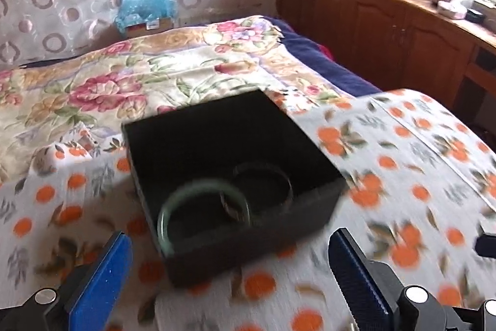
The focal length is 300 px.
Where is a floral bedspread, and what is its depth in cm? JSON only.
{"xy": [19, 111], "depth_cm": 87.6}
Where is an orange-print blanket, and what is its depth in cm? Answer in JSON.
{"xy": [427, 184], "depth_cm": 25.6}
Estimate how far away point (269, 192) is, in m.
0.241
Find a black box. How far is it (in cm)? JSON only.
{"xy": [181, 147], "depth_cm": 27.0}
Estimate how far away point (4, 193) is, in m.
0.247
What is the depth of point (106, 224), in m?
0.229
